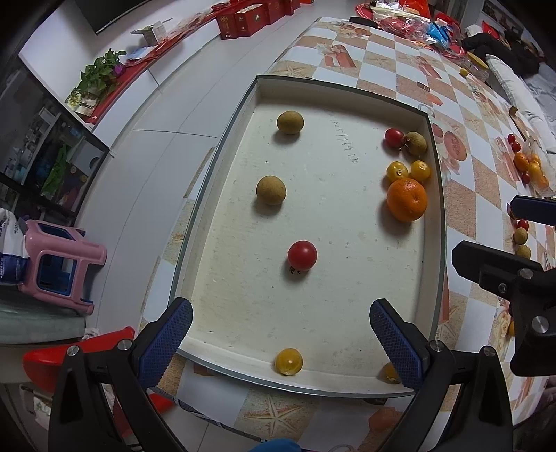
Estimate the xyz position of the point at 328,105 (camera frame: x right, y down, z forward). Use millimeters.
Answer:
(58, -160, 218)

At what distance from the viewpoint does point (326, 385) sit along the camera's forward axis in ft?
0.441

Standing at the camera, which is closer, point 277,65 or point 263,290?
point 263,290

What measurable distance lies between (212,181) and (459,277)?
26.4cm

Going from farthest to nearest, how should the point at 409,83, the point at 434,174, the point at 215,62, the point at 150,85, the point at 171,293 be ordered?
the point at 215,62 → the point at 150,85 → the point at 409,83 → the point at 434,174 → the point at 171,293

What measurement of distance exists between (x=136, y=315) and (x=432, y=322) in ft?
3.304

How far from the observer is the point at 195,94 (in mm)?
1035

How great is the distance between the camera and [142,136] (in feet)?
3.239

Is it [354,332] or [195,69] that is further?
[195,69]

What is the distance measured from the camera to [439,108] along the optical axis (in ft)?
0.729

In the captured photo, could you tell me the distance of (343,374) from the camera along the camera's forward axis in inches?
5.99

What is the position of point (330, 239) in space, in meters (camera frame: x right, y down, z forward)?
(0.043, 0.001, 0.180)

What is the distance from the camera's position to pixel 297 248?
0.159 meters

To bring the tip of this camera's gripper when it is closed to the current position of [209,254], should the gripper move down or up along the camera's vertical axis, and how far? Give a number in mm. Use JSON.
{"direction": "up", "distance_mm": 20}

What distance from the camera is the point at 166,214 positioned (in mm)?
840

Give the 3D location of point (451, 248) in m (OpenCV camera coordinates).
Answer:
(0.181, 0.011, 0.173)

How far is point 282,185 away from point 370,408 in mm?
221

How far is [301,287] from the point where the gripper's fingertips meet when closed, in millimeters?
45

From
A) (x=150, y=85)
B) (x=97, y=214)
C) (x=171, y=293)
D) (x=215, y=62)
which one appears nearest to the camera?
(x=171, y=293)

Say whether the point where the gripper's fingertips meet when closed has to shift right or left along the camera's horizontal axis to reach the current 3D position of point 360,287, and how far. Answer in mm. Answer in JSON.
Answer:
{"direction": "right", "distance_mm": 68}

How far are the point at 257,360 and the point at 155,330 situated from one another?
11.2 centimetres

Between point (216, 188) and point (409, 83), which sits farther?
point (409, 83)

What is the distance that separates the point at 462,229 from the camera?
176mm

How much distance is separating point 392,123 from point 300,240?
190 millimetres

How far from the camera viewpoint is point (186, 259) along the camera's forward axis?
0.518 feet

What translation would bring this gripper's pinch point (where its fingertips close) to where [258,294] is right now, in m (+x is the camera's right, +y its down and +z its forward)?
(-0.018, 0.012, 0.042)

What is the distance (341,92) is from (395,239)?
0.172m
